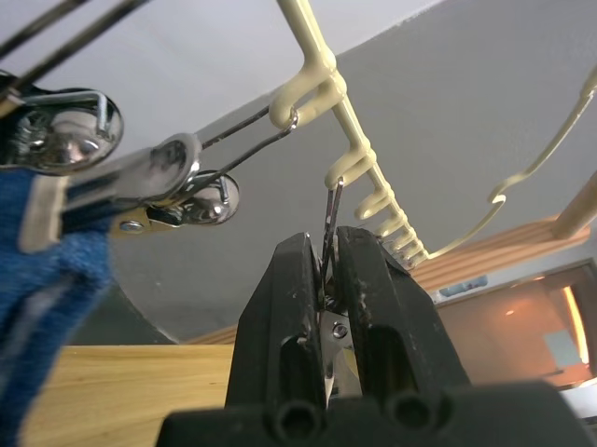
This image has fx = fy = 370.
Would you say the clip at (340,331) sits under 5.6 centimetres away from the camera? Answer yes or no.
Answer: No.
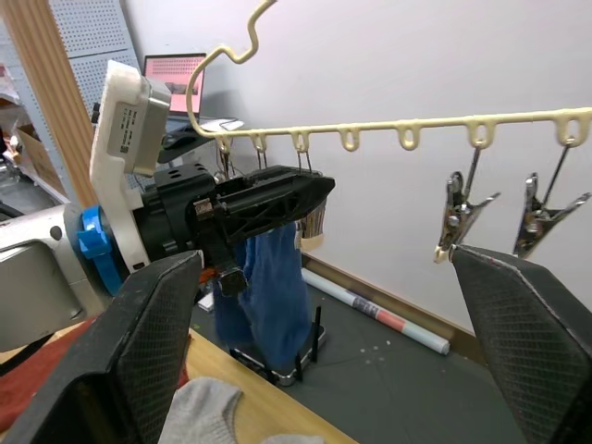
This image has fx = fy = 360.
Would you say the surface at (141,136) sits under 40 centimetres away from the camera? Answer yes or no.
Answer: Yes.
